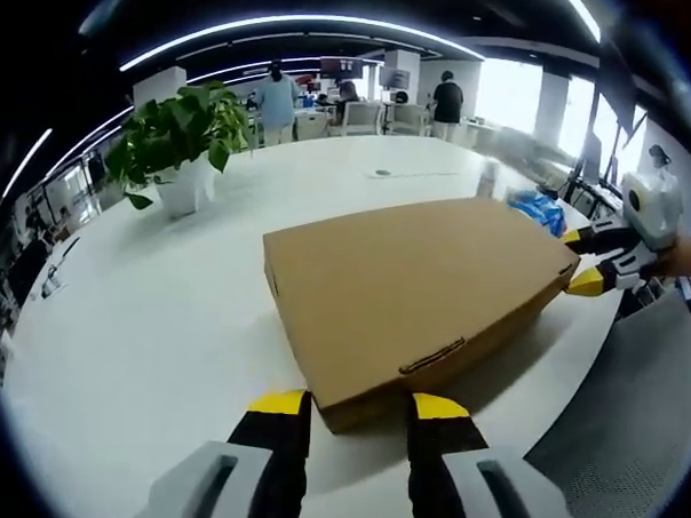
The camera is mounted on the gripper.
<question>Find the distance between the spot at pixel (527, 425) and the camera.
[A] 1.04 meters
[B] 0.13 meters
[C] 0.52 meters
[D] 0.26 meters</question>
<answer>B</answer>
<question>Find the distance between the spot at pixel (508, 180) and the camera.
[A] 1.28 meters
[B] 0.68 meters</question>
<answer>B</answer>
<question>Find the distance between the spot at pixel (270, 365) and the camera.
[A] 0.20 meters
[B] 0.12 meters</question>
<answer>A</answer>
<question>Find the distance between the potted plant at (177, 156) and the camera.
[A] 0.35 meters
[B] 0.72 meters</question>
<answer>A</answer>
<question>Find the distance between the spot at pixel (350, 92) and the camera.
[A] 0.82 meters
[B] 1.40 meters
[C] 2.36 meters
[D] 4.00 meters</question>
<answer>C</answer>
<question>Find the distance between the closed brown cardboard shoe box at (418, 287) and the camera.
[A] 0.14 meters
[B] 0.10 meters</question>
<answer>A</answer>
